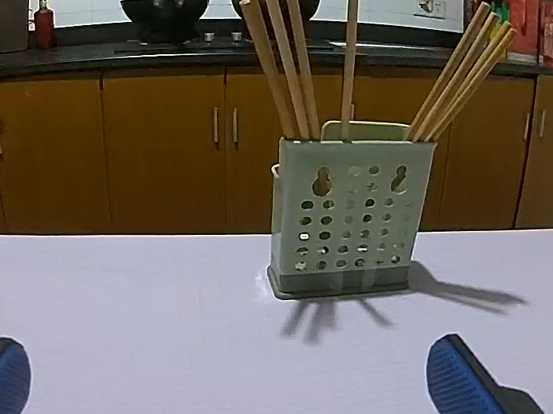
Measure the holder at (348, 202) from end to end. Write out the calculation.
Real size ≈ 15.9 cm
Endpoints: (347, 293), (355, 121)
Size in pixels = √((355 - 347)² + (293 - 121)²) = 172 px
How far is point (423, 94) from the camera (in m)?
1.54
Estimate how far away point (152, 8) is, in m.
1.52
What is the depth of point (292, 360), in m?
0.35
